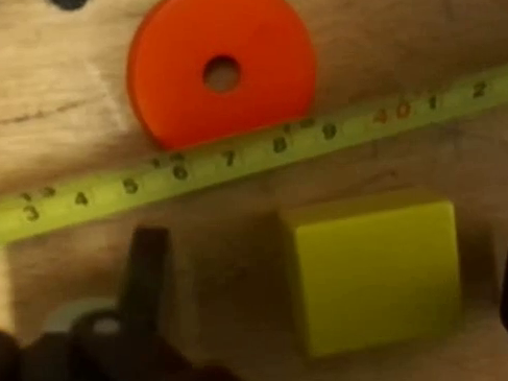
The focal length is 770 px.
Using pixel coordinates with the origin at the top-left corner, does the yellow block at (377, 277) have a smaller x value than the orange-red disc? no
If you edit the photo so the orange-red disc and the yellow block at (377, 277) trade places, would the orange-red disc then be on the left or right of the yellow block at (377, 277)? right
If you spun the picture half a turn, which of the orange-red disc or the yellow block at (377, 277) would sit higher in the frame? the yellow block
